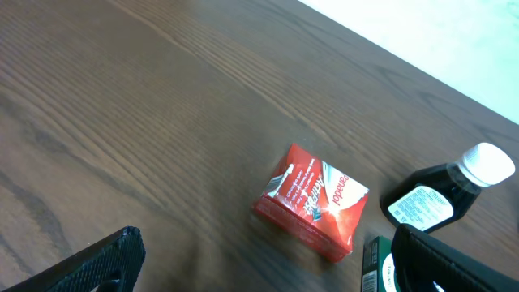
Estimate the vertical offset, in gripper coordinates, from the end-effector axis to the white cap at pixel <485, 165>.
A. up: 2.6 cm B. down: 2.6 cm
B.
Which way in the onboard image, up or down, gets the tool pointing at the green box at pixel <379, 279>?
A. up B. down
B.
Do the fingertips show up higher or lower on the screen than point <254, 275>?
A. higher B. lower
A.
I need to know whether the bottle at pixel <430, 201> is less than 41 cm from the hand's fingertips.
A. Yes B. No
A.
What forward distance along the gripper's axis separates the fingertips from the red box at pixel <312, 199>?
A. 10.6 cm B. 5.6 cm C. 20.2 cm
A.
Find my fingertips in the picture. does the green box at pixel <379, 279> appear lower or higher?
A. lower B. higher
A.
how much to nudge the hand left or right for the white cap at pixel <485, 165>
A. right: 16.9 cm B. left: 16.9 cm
A.
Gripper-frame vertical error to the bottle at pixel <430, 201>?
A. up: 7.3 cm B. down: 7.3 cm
B.
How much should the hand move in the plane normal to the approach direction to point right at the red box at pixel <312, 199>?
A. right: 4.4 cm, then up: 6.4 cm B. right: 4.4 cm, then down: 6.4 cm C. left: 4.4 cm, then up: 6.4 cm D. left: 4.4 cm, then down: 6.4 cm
B.
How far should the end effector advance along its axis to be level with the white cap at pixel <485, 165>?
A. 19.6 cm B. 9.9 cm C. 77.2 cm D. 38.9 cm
B.
